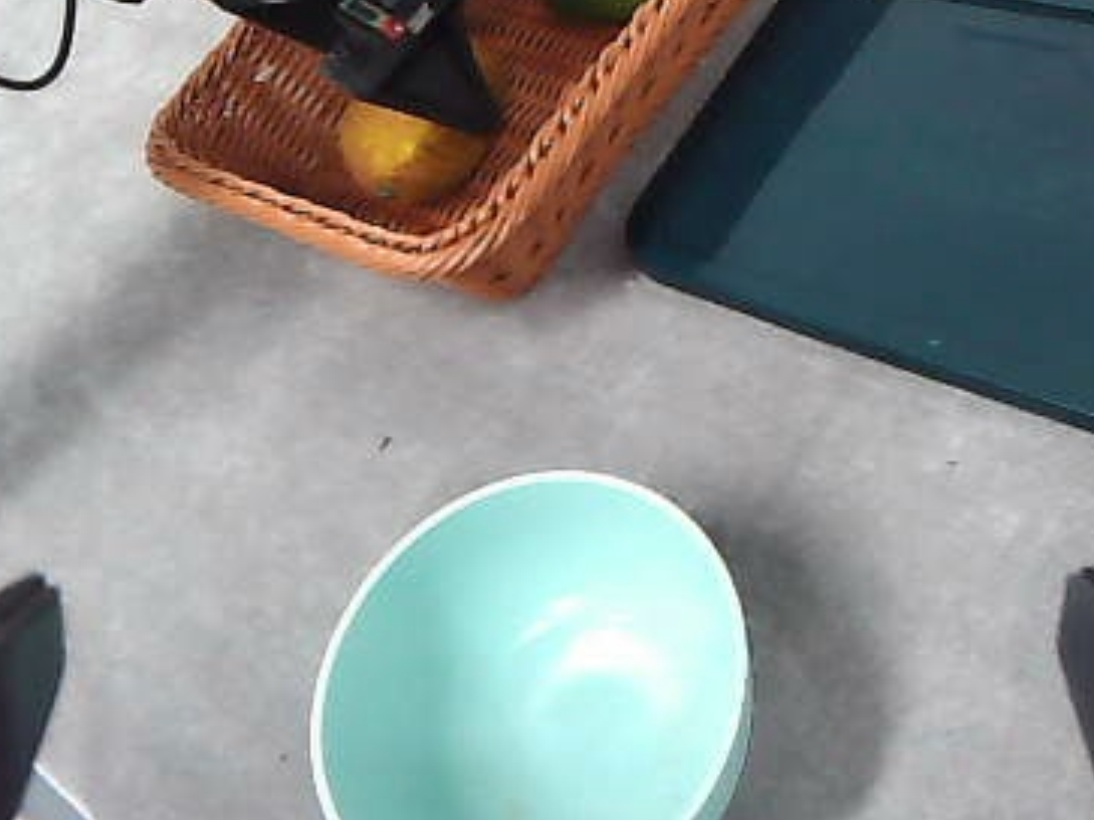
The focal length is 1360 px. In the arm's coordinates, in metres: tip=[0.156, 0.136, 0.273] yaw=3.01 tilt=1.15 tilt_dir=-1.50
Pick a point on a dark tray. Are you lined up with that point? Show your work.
Dark tray: at (1080, 221)
Spot straight below the gripper: below the image
Error right in the image ≈ 0.074 m
Error up in the image ≈ 0.246 m
Image right, in the arm's axes = (cos(yaw), sin(yaw)) = (cos(3.01), sin(3.01)) = (-0.991, 0.131)
Image up, in the arm's axes = (-sin(yaw), cos(yaw)) = (-0.131, -0.991)
Move = error right * image right + error up * image up = 0.074 * (-0.991, 0.131) + 0.246 * (-0.131, -0.991) = (-0.106, -0.234) m
Target = tip + move = (0.156, 0.136) + (-0.106, -0.234) = (0.050, -0.098) m
Distance to move = sqrt((-0.106)^2 + (-0.234)^2) = 0.257 m
Lined up (within 0.02 m)? 0.257 >= 0.02, so no
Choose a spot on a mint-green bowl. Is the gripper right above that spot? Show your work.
Mint-green bowl: at (531, 700)
Spot straight below the gripper: below the image
Error right in the image ≈ -0.116 m
Error up in the image ≈ 0.122 m
Image right, in the arm's axes = (cos(yaw), sin(yaw)) = (cos(3.01), sin(3.01)) = (-0.991, 0.131)
Image up, in the arm's axes = (-sin(yaw), cos(yaw)) = (-0.131, -0.991)
Move = error right * image right + error up * image up = -0.116 * (-0.991, 0.131) + 0.122 * (-0.131, -0.991) = (0.099, -0.136) m
Target = tip + move = (0.156, 0.136) + (0.099, -0.136) = (0.255, 0.000) m
Distance to move = sqrt(0.099^2 + (-0.136)^2) = 0.168 m
Lined up (within 0.02 m)? 0.168 >= 0.02, so no
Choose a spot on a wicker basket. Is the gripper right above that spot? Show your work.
Wicker basket: at (565, 143)
Spot straight below the gripper: below the image
Error right in the image ≈ -0.076 m
Error up in the image ≈ 0.282 m
Image right, in the arm's axes = (cos(yaw), sin(yaw)) = (cos(3.01), sin(3.01)) = (-0.991, 0.131)
Image up, in the arm's axes = (-sin(yaw), cos(yaw)) = (-0.131, -0.991)
Move = error right * image right + error up * image up = -0.076 * (-0.991, 0.131) + 0.282 * (-0.131, -0.991) = (0.038, -0.289) m
Target = tip + move = (0.156, 0.136) + (0.038, -0.289) = (0.194, -0.153) m
Distance to move = sqrt(0.038^2 + (-0.289)^2) = 0.291 m
Lined up (within 0.02 m)? 0.291 >= 0.02, so no
